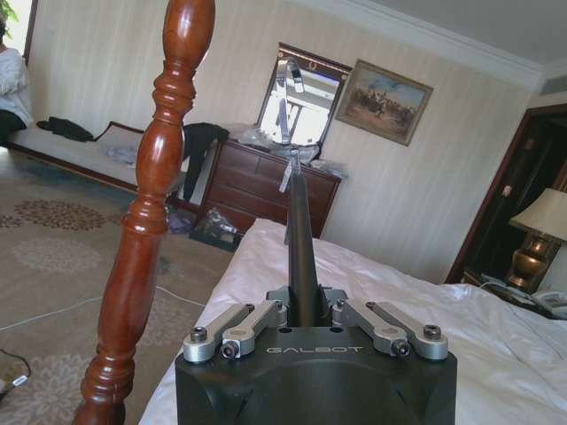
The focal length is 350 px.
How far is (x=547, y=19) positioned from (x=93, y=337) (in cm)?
364.9

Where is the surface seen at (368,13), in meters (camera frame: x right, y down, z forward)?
(0.814, -1.975, 3.368)

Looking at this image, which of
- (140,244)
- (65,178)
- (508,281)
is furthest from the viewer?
(65,178)

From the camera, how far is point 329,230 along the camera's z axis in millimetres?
3836

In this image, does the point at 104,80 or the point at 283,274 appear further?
the point at 104,80

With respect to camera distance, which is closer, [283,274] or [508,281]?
[283,274]

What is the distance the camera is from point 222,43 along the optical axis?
345.4 centimetres

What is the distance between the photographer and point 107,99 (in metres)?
3.584

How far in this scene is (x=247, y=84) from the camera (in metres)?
3.529

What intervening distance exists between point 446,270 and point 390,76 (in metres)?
2.190

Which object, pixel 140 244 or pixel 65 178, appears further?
pixel 65 178

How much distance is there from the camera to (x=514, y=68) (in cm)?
344.1

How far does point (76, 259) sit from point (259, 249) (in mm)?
1310

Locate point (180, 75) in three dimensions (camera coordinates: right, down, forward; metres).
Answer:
(-0.182, -0.245, 0.603)

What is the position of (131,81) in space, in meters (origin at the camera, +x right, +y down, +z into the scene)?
(-1.570, -1.381, 3.546)

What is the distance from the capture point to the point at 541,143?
3.405 meters

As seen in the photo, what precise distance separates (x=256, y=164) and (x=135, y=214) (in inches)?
102.02

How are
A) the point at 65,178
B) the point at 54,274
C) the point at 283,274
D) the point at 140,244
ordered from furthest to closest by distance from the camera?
the point at 65,178
the point at 54,274
the point at 283,274
the point at 140,244

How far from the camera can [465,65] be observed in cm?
344.5

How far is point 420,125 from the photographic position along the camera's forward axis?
358.2 cm

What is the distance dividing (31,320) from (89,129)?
275.6cm

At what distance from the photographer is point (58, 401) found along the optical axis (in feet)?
3.791

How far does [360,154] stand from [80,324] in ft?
9.652
